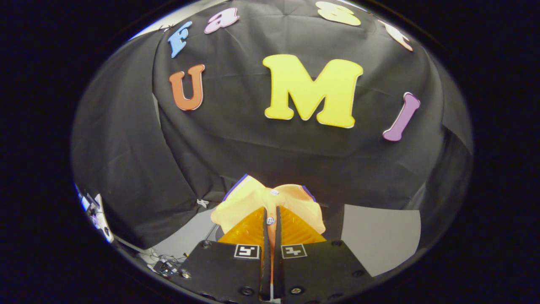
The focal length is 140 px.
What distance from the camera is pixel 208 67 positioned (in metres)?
0.458

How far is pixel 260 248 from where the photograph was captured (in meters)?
0.061

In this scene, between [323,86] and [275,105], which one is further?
[275,105]

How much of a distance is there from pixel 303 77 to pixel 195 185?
49.79 inches

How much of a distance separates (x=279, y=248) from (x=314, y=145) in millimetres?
568

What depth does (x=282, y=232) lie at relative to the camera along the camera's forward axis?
0.292 ft

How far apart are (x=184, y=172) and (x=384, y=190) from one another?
1.507 metres

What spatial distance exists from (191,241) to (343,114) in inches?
64.01

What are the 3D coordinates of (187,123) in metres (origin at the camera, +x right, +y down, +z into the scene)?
(-0.553, -0.219, 0.727)

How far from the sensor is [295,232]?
0.287 ft

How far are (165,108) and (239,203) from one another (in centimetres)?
95.6

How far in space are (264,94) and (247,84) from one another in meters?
0.093

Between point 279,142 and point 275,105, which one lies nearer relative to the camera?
point 275,105

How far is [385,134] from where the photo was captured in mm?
440

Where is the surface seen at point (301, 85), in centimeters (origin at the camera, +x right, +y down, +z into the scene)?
(10.5, -29.2, 44.1)

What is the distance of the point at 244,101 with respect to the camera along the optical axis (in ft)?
1.817

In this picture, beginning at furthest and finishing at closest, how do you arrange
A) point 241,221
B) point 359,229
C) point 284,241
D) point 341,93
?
point 341,93 > point 359,229 > point 241,221 > point 284,241

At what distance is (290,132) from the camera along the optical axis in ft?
1.934

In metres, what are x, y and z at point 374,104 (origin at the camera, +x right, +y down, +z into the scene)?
(0.400, -0.221, 0.390)

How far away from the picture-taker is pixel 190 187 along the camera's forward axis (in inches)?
42.11

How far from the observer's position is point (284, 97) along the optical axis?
0.492 meters

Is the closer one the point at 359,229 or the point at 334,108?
the point at 359,229

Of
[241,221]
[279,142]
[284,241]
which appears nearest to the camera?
[284,241]
